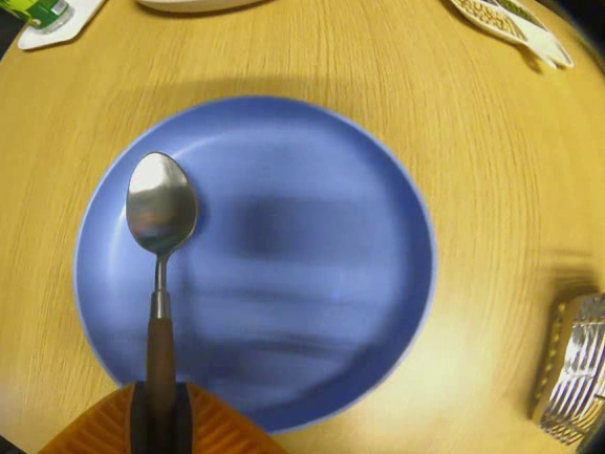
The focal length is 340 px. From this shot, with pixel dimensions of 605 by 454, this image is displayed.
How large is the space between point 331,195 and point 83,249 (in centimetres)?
15.3

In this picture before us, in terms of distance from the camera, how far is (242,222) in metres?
0.201

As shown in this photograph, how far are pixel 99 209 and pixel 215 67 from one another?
6.27 inches

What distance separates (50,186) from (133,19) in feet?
0.764

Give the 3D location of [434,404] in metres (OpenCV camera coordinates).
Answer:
(0.092, 0.112, 0.171)

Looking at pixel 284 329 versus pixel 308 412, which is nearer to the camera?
pixel 308 412

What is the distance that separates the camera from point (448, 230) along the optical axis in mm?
197

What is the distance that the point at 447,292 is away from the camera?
0.618 ft

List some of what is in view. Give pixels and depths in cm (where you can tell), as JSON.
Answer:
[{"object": "table", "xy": [9, 178], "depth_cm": 23.6}, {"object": "spoon", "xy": [160, 225], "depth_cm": 15.7}, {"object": "wire cutlery holder", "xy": [595, 357]}, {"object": "blue plate", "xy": [324, 211], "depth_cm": 20.0}]

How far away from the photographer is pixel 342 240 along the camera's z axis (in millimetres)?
195

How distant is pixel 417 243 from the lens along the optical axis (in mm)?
180

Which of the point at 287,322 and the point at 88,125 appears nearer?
the point at 287,322

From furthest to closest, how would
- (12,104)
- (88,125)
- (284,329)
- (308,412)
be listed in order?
(12,104) → (88,125) → (284,329) → (308,412)

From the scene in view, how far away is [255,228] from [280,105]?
0.087 metres

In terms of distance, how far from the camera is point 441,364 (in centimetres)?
17.8

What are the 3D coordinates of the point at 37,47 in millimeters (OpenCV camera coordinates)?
(-303, -289, 291)

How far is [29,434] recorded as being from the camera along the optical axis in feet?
0.559

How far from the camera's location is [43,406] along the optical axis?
17.8 cm
